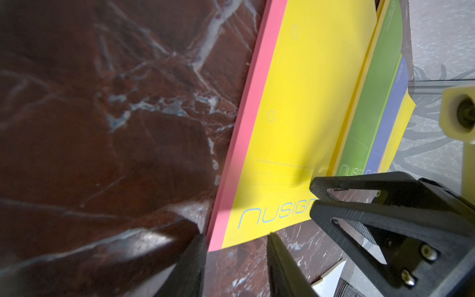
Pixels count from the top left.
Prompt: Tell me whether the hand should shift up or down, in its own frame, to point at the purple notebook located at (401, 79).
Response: Up

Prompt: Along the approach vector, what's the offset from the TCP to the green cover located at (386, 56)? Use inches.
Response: 7.2 in

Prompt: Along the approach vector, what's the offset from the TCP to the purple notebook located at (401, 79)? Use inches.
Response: 10.4 in

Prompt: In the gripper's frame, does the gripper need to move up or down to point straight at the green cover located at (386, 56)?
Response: Up

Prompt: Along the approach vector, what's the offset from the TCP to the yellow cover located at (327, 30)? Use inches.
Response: 3.3 in

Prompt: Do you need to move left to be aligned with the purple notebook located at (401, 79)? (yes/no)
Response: No

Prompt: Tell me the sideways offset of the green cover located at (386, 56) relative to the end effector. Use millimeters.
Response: 197 mm to the right

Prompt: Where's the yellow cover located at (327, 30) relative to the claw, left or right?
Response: Right

